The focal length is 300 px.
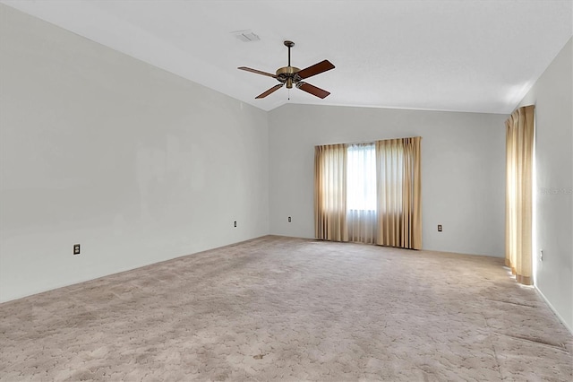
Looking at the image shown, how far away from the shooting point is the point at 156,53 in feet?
14.1

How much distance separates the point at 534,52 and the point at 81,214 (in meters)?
5.10

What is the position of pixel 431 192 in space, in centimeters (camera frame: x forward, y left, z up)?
(558, -265, -2)

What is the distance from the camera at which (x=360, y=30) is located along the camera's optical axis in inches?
113

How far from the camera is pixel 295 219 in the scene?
703cm

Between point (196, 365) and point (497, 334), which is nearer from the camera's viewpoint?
point (196, 365)

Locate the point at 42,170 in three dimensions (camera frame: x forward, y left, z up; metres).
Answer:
(3.40, 2.73, 0.23)

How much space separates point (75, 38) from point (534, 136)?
5514 millimetres

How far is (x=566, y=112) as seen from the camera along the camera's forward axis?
256 centimetres

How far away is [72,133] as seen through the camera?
369 cm

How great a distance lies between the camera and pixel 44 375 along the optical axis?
189cm

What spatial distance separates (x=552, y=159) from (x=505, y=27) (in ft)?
4.39

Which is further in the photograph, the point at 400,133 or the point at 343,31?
the point at 400,133

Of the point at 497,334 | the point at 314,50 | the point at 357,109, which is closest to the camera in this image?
the point at 497,334

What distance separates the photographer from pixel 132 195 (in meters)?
4.35

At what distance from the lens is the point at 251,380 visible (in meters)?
1.83

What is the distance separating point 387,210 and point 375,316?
3426mm

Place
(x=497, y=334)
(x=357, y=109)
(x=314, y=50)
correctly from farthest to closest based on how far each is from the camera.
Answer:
(x=357, y=109) → (x=314, y=50) → (x=497, y=334)

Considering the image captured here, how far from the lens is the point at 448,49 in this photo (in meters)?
2.95

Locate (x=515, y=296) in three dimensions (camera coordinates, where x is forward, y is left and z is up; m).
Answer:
(3.21, -2.41, -1.11)

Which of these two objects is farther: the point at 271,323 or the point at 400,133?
the point at 400,133

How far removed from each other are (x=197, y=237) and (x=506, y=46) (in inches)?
194

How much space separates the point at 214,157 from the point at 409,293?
4.06 metres
